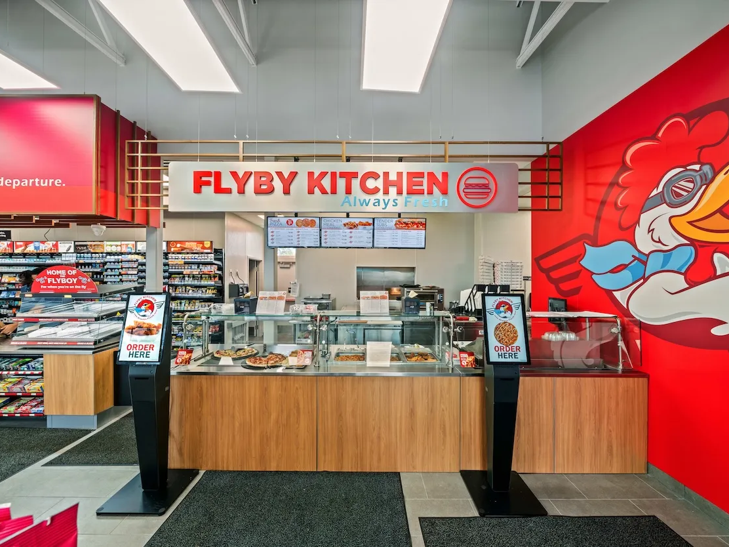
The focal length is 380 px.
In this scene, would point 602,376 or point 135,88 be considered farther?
point 135,88

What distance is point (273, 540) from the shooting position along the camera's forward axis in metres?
2.57

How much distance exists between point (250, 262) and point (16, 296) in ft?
16.6

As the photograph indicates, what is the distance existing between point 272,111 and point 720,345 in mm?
5648

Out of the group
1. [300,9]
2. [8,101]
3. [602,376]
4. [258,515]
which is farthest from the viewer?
[300,9]

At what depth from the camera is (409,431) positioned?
351 centimetres

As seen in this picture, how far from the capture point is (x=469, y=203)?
4425mm

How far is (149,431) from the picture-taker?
307cm

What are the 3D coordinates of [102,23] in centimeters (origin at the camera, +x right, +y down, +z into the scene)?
(-338, -322, 497)

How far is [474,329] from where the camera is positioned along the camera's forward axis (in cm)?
629

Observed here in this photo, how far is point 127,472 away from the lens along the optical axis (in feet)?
11.4

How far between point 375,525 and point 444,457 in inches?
39.9

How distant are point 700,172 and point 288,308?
165 inches

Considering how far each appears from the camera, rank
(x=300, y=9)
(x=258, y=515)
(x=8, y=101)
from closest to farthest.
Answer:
(x=258, y=515), (x=8, y=101), (x=300, y=9)

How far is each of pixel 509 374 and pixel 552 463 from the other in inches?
46.4

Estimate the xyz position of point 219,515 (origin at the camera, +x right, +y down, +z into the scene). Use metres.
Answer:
(-1.07, 1.78, 2.84)

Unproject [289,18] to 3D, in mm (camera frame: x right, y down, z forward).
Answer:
(-1069, -3629, 5473)

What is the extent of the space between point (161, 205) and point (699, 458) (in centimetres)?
607

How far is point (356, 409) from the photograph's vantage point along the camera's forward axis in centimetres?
350

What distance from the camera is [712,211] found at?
2.81 meters

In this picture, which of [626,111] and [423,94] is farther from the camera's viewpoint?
[423,94]

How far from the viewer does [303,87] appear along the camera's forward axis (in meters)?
5.59

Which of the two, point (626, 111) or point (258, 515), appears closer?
point (258, 515)
